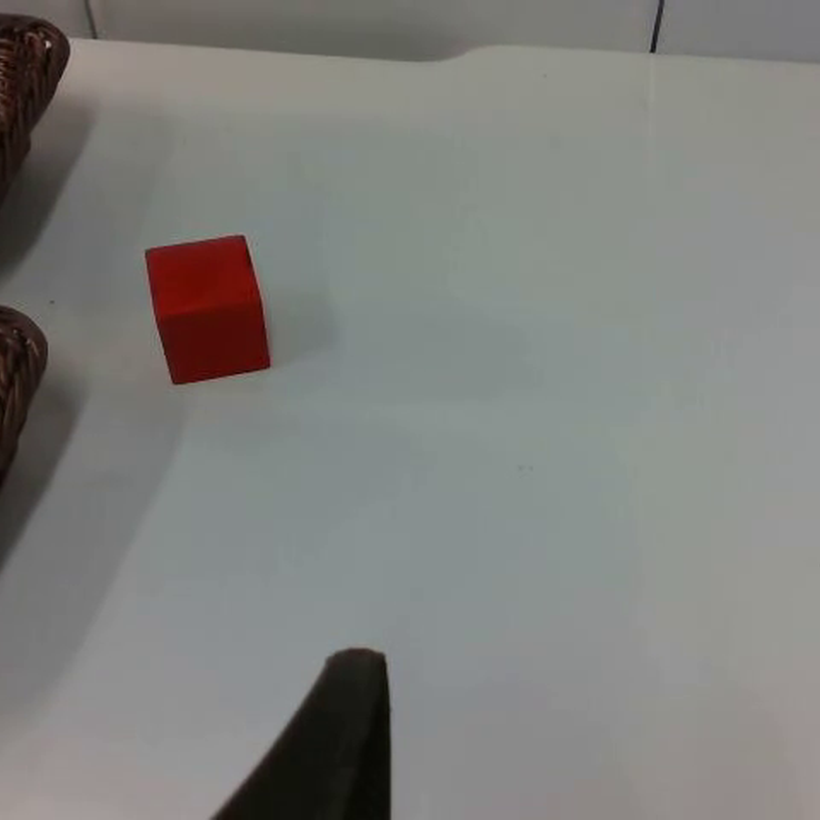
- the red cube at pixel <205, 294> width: 0.048 m
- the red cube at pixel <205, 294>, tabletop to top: 0.047 m
